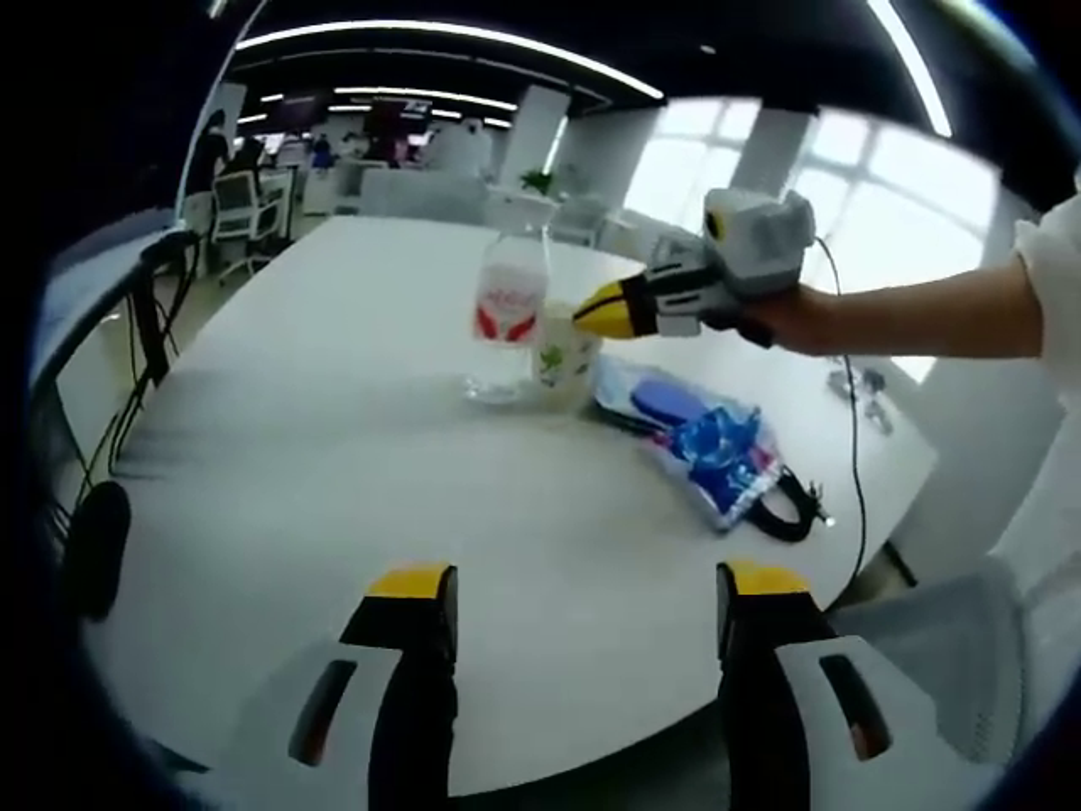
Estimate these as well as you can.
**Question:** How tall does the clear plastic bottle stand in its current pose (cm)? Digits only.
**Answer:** 14.7

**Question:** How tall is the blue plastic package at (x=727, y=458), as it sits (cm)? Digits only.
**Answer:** 4.7

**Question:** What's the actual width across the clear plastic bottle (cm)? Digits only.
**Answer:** 5.0

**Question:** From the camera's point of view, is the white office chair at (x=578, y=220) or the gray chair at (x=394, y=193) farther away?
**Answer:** white office chair

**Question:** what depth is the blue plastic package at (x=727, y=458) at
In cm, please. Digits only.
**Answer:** 30.2

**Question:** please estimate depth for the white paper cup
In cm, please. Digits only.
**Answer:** 31.2

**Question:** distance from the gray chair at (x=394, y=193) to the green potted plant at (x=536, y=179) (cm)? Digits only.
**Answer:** 283.2

